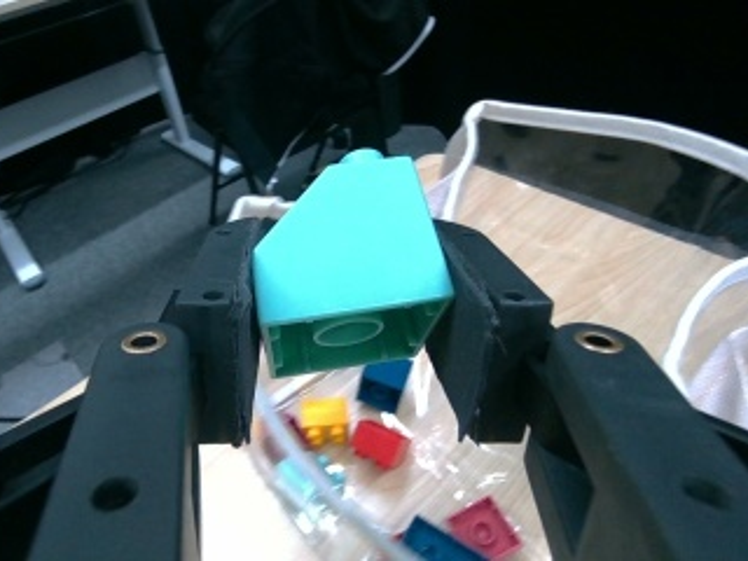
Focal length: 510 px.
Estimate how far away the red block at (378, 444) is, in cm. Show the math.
Real size ≈ 3.4 cm
Edges: (355, 433), (403, 457)
Size in the image = √((403 - 355)² + (457 - 433)²) = 54 px
Distance from the camera = focal length × real size / size in the image = 510 × 3.4 / 54 = 32.1 cm
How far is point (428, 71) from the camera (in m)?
1.379
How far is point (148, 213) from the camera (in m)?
1.785
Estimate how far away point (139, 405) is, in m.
0.062
